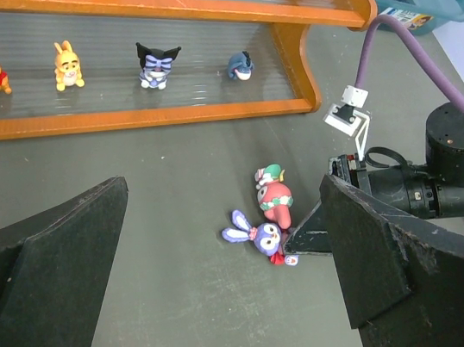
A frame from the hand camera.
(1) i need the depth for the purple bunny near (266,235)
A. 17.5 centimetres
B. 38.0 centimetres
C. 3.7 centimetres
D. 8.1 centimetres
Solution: B
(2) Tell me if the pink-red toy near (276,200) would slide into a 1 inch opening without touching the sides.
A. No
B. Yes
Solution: A
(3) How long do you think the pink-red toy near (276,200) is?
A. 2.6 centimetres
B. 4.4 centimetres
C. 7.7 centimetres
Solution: C
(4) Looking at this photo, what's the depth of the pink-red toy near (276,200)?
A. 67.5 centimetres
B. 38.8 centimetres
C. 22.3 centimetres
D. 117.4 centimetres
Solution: B
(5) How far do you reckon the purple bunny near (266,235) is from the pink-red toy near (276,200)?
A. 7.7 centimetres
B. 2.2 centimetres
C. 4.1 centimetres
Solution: C
